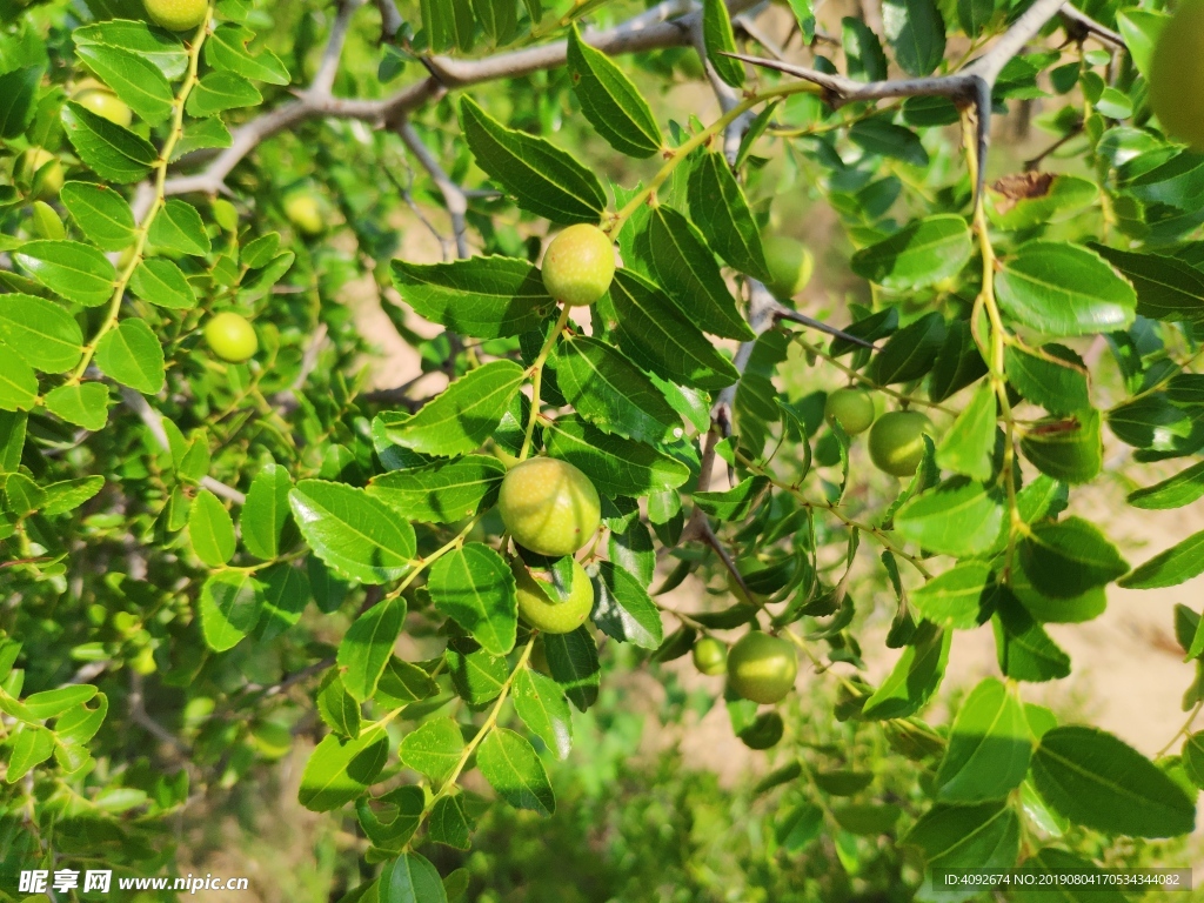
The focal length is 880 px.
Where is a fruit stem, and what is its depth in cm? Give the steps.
Location: (155, 203)
Endpoints: (72, 385), (209, 5)
Size in the image = sqrt((209 - 72)^2 + (385 - 5)^2) = 404 px
True size: about 9.6 cm
Distance = focal length * true size / size in the image = 880 * 9.6 / 404 = 20.9 cm
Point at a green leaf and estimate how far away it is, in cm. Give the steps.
Location: (475, 295)
Endpoints: (394, 283), (554, 305)
Size in the image = sqrt((554 - 394)^2 + (305 - 283)^2) = 162 px
True size: about 3.0 cm
Distance = focal length * true size / size in the image = 880 * 3.0 / 162 = 16.3 cm
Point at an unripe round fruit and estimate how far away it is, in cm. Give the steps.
Location: (549, 506)
Endpoints: (504, 477), (593, 535)
Size in the image = sqrt((593 - 504)^2 + (535 - 477)^2) = 106 px
True size: about 1.9 cm
Distance = focal length * true size / size in the image = 880 * 1.9 / 106 = 15.8 cm
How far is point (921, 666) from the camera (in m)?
0.153
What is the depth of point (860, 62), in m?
0.262
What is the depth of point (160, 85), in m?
0.206
